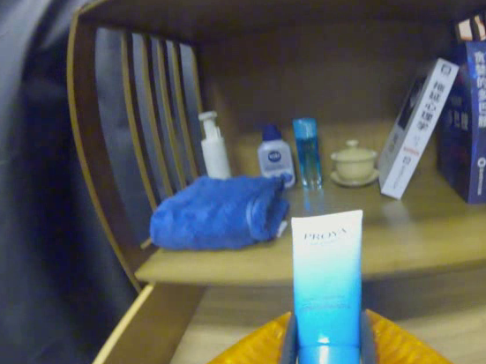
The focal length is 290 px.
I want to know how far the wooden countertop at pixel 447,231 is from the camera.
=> 0.272 m.
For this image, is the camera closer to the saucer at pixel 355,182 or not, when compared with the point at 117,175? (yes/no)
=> Yes.
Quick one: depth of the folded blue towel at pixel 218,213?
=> 0.344 m.
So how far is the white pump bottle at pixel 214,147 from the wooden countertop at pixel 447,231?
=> 0.400 m.
